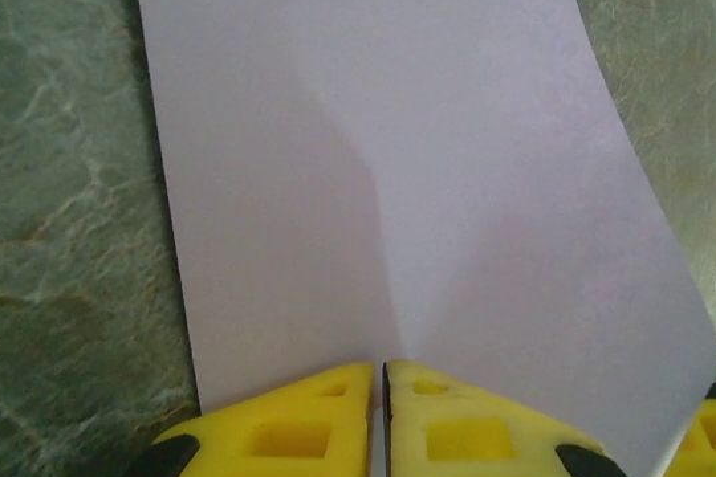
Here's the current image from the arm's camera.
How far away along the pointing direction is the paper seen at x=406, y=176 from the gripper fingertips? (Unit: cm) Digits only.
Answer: 2.0
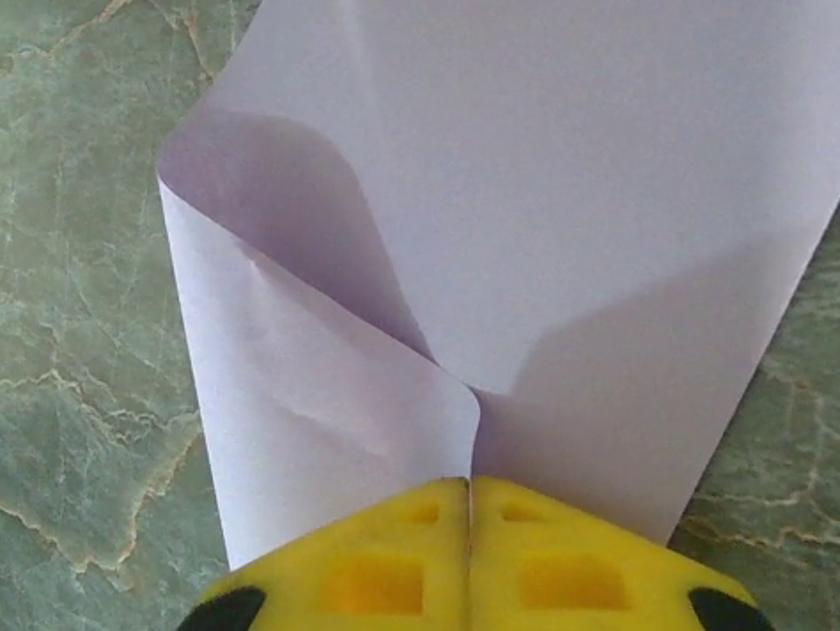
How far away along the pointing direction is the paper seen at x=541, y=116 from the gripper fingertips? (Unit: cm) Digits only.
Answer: 2.3
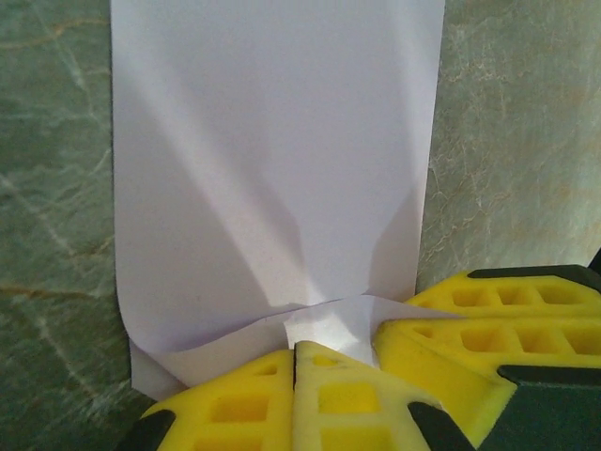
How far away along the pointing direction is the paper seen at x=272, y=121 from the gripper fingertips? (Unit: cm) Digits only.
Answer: 1.5
